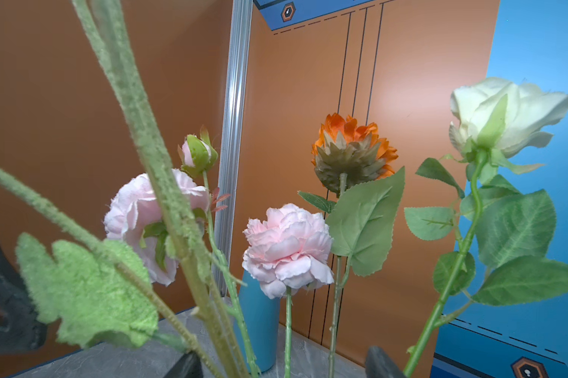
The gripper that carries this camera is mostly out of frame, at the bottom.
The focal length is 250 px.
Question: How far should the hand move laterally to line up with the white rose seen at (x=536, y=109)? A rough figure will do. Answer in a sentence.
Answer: Laterally, the white rose seen at (x=536, y=109) lies away from the gripper tips by 20 centimeters right.

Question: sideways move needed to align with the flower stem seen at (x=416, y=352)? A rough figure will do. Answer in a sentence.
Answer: To line the gripper up with the flower stem seen at (x=416, y=352), it needs to move 9 centimeters right.

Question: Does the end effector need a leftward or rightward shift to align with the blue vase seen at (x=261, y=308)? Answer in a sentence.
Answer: To center on the blue vase seen at (x=261, y=308), the arm must translate left.

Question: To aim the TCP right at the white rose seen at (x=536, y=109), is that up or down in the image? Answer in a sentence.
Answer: In this camera frame, the fingers aim at the white rose seen at (x=536, y=109) once they move up.

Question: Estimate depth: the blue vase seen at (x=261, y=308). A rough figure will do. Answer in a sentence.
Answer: The blue vase seen at (x=261, y=308) lies at roughly 48 centimeters from the camera.

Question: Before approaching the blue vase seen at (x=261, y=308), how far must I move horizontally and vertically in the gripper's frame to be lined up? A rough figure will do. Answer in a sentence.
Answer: The in-plane displacement from the gripper axis to the blue vase seen at (x=261, y=308) amounts to 4 centimeters left and 28 centimeters down.

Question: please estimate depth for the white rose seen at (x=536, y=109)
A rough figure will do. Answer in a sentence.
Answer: The white rose seen at (x=536, y=109) lies at roughly 19 centimeters from the camera.

